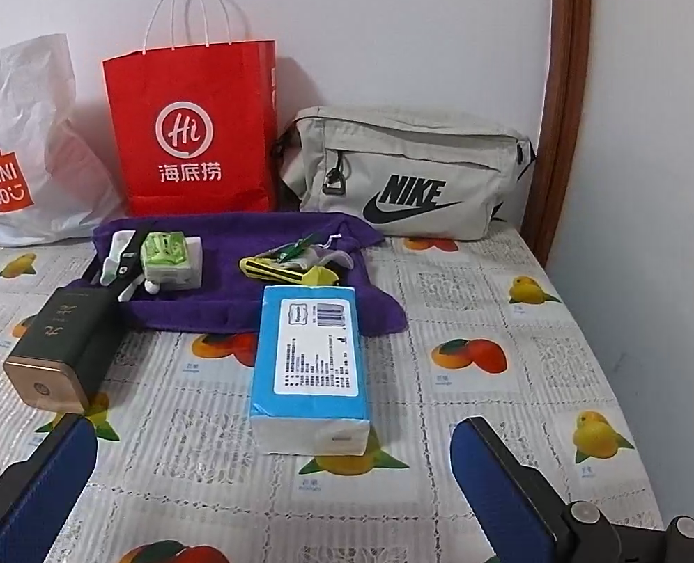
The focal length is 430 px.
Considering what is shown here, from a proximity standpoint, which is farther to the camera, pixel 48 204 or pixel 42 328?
pixel 48 204

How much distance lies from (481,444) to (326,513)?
0.232 metres

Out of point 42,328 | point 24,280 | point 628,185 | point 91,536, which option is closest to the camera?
point 91,536

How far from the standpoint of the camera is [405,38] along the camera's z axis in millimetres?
613

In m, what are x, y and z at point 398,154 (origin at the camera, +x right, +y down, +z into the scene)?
(0.075, -0.176, 0.580)

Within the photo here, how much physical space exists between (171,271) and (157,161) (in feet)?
0.730

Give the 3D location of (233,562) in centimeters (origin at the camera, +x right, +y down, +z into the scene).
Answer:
(-7.2, 19.7, 24.6)

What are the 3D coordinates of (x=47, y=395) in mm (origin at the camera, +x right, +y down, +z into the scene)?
(-269, 105, 311)

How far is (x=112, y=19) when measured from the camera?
1.740 ft

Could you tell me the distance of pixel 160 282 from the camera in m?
0.449

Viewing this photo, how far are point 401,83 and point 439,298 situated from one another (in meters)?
0.371

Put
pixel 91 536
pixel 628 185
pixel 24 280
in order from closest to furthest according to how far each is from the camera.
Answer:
pixel 91 536 < pixel 24 280 < pixel 628 185

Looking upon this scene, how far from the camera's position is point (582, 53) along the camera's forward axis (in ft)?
1.895

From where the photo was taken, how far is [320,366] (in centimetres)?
33.6

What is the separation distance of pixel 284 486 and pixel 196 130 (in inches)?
18.56

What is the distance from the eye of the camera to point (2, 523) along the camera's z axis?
51mm

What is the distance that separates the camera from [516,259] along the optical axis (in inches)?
24.48

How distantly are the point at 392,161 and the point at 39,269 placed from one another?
0.535 metres

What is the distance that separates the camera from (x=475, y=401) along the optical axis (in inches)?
15.30

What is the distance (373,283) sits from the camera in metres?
0.539

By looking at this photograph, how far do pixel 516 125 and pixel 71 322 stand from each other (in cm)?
75.1

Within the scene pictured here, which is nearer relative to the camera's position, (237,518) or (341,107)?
(237,518)
